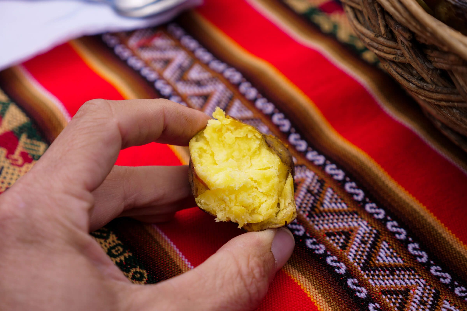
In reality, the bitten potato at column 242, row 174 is 4.1 centimeters wide.
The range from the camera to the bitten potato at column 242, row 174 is 19.6 centimeters.
